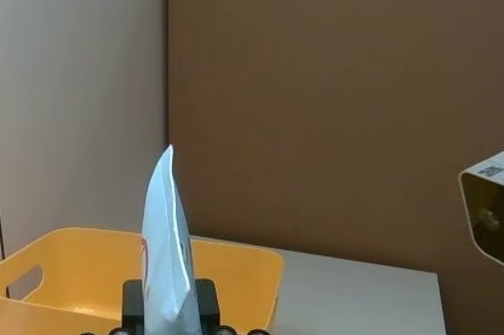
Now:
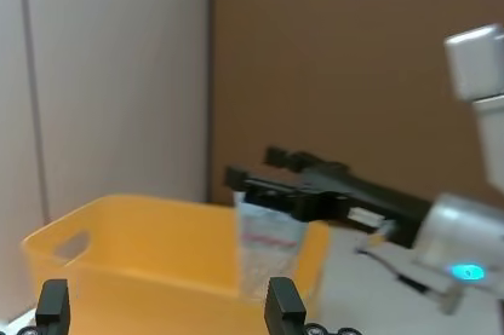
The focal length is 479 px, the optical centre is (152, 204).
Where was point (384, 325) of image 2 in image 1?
out of view
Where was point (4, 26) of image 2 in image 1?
out of view
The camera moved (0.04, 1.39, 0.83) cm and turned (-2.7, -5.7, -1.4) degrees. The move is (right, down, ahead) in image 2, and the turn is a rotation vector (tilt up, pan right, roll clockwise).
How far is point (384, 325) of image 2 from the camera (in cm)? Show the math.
Match in image 1: out of view, so can't triangulate
Estimated depth ≈ 56.5 cm
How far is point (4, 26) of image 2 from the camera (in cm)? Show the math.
Match in image 1: out of view, so can't triangulate
Estimated depth ≈ 50.0 cm
